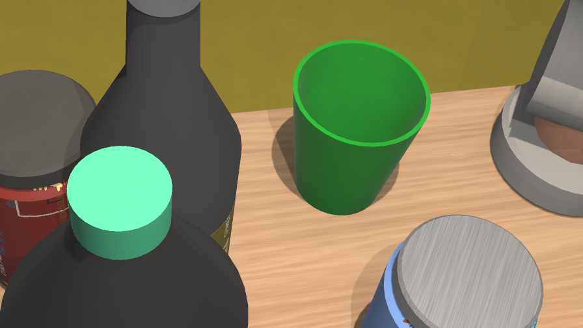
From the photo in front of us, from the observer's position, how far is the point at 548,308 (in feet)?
2.023

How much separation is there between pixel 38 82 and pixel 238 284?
230 mm

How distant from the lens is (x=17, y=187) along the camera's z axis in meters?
0.473

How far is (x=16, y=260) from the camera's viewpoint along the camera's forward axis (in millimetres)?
531

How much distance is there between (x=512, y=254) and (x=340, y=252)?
0.512ft

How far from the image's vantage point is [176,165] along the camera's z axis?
39.5 cm

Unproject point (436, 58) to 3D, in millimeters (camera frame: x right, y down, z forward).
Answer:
(332, -242, 2058)

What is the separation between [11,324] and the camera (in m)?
0.305

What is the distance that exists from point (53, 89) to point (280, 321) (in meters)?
0.209

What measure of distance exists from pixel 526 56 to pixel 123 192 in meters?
1.947

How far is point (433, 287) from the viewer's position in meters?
0.475

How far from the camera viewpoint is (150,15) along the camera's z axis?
1.120 feet

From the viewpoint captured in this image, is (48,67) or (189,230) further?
(48,67)

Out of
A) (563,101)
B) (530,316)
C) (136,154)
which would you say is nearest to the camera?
(136,154)

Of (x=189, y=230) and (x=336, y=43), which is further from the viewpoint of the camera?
(x=336, y=43)

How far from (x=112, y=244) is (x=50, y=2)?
6.105 ft

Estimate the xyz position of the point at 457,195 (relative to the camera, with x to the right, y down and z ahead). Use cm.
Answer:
(12.3, 2.3, 66.4)

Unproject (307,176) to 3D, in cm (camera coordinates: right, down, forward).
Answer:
(1.1, 0.9, 61.5)

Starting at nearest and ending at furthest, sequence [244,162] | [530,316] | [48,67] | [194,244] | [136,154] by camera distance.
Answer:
[136,154], [194,244], [530,316], [244,162], [48,67]

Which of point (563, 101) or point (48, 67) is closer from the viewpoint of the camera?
point (563, 101)

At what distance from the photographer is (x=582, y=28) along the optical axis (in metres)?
0.587

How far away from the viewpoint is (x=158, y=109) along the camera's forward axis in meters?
0.379

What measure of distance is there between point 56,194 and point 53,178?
0.45 inches
